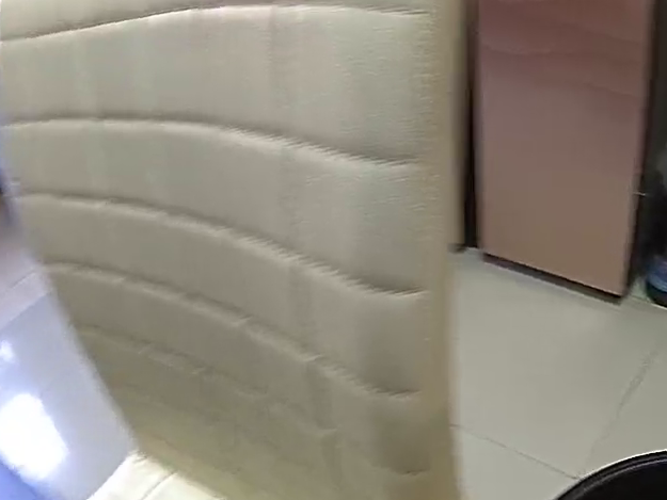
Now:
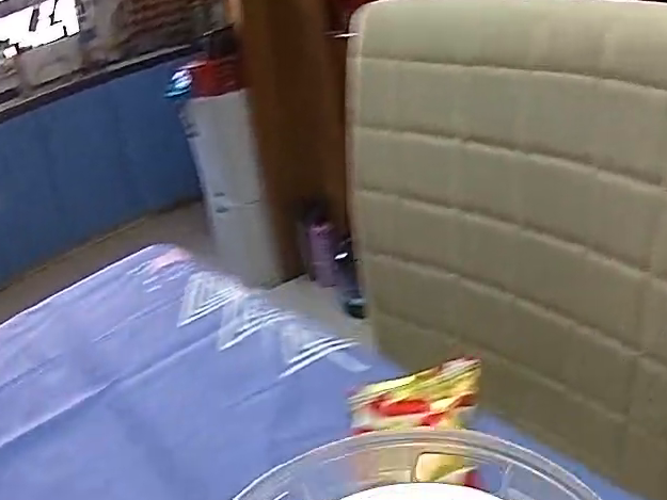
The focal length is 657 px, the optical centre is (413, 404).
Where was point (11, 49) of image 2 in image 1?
out of view
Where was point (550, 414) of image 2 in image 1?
[256, 428]
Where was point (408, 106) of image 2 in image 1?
[40, 89]
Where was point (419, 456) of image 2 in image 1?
moved
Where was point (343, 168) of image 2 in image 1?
hidden
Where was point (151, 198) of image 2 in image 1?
out of view
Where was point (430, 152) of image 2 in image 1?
[67, 140]
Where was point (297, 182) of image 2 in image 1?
hidden
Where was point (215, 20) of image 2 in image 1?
out of view
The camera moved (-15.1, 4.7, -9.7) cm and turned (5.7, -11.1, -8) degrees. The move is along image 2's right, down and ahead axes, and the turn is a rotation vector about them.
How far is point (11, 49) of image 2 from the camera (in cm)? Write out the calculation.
In image 1: out of view, so can't triangulate
Depth ≈ 244.4 cm
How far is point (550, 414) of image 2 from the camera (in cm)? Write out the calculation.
In image 1: (256, 428)
Lens distortion: small
Corrected for the turn = (256, 428) rotated by (-5.7, 11.1, 8) degrees = (379, 479)
Parallax in x = 379 - 550 = -171 px
Pixels from centre = 379 - 413 = -34 px
Depth = (focal length * move right - pixels from centre * move ahead) / parallax = (657 * (-15.1) - (-34) * (-9.7)) / (-171) = (-9920.7 - 329.8) / (-171) = -10250.5 / (-171) = 59.9 cm
